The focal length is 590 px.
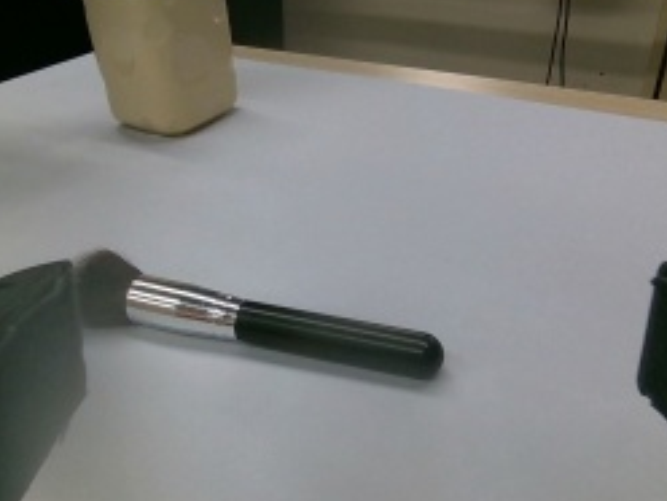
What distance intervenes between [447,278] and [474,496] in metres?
0.109

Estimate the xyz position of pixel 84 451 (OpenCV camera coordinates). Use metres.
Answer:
(-0.086, 0.069, 0.198)

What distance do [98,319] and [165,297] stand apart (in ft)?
0.115

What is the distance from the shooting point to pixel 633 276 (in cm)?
26.2

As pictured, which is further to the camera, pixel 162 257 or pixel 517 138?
pixel 517 138

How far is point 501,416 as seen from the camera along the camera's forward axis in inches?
8.00

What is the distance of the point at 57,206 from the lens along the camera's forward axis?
350 mm

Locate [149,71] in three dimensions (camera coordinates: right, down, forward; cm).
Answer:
(-12.7, -12.3, 39.4)

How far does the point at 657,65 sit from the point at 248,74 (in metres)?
1.160

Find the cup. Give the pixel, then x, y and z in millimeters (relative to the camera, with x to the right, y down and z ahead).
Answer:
(160,47), at (-117, -137, 386)

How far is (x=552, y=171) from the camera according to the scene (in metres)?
0.349

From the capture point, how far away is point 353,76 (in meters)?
0.520

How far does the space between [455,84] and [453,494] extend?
435mm

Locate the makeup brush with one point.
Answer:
[278,324]

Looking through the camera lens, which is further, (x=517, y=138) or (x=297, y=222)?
(x=517, y=138)

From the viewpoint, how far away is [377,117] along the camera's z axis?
1.429 ft

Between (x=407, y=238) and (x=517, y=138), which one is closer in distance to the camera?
(x=407, y=238)

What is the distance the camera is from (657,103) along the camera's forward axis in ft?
1.566

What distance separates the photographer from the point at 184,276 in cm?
28.1
